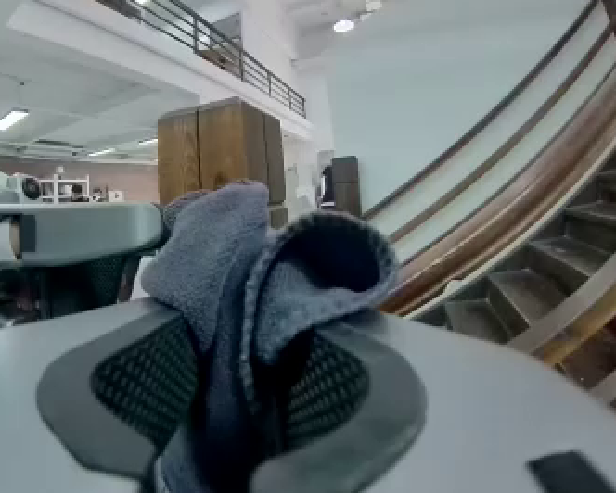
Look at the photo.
In the comparison between pixel x=323, y=132 and pixel x=462, y=32, the closer to the camera is pixel x=462, y=32.
Of the pair pixel x=316, y=106 and pixel x=112, y=236, the one farther out is pixel x=316, y=106.
Pixel x=251, y=32 is farther from the camera than pixel x=498, y=121 by 2.6 m.
